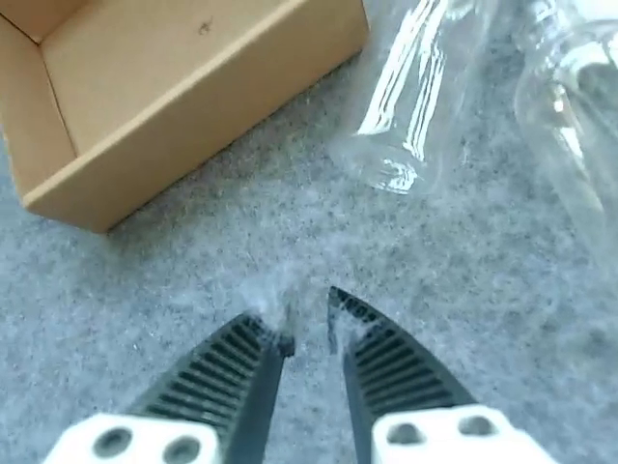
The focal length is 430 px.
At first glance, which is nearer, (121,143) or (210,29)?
(121,143)

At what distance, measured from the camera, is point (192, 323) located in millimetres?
172

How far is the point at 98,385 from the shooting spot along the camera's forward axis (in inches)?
7.01

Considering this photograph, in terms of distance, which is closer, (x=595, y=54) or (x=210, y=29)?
(x=595, y=54)

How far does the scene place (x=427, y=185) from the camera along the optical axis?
15.8cm

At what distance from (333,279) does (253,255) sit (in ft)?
0.113

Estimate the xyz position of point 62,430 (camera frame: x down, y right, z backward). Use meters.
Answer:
(0.080, -0.100, -0.177)

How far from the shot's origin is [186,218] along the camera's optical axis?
0.187 metres

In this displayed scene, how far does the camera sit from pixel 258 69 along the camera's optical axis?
163 millimetres

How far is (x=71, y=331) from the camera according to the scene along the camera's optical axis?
19.0 centimetres

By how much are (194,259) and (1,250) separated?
0.112 m

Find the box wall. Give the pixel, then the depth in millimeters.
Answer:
(193, 115), 167 millimeters

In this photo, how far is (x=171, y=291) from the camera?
179 mm

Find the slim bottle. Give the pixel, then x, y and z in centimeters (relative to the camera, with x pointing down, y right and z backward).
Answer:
[407, 107], at (-4.8, 3.8, -16.8)

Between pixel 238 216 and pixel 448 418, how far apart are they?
122mm

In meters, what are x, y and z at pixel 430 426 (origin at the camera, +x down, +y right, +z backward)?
(0.034, 0.021, -0.076)

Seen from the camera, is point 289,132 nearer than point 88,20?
Yes

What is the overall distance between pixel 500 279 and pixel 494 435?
7.6 centimetres

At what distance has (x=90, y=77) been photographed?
0.226 meters
